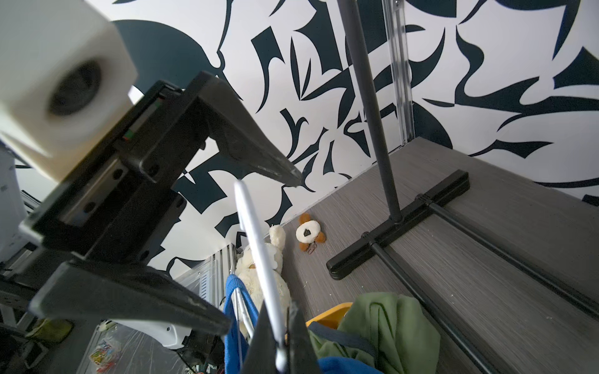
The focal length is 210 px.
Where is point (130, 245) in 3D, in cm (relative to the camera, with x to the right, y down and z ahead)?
(-10.8, 3.6, 14.4)

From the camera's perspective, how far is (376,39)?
0.57m

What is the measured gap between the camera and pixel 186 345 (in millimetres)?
390

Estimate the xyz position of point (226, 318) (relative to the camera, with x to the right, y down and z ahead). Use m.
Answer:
(-0.034, 0.065, 0.113)

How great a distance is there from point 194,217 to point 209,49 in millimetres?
440

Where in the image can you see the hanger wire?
[256, 239]

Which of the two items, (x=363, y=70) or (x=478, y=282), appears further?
(x=478, y=282)

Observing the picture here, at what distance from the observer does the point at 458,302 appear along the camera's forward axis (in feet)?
1.19

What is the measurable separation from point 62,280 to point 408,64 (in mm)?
762

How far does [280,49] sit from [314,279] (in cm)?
53.6

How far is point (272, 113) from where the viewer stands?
58.7 cm

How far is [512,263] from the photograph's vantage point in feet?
1.15

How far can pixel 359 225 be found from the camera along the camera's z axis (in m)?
0.56

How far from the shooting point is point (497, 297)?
1.134 feet

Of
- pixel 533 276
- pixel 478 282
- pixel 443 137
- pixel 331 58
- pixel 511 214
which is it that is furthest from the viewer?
pixel 443 137

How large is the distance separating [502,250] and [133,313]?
0.52 m

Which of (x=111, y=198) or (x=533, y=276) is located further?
(x=533, y=276)

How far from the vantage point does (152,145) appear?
118mm
